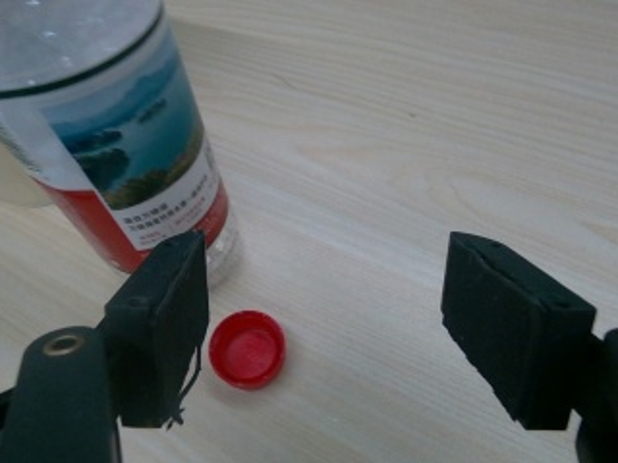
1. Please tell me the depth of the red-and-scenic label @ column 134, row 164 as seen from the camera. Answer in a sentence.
From where the picture was taken, the red-and-scenic label @ column 134, row 164 is about 4.9 inches away.
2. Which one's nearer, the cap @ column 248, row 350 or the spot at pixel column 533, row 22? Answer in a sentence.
Between the spot at pixel column 533, row 22 and the cap @ column 248, row 350, the nearer to the camera turns out to be the cap @ column 248, row 350.
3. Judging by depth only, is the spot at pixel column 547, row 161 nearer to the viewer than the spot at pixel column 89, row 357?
no
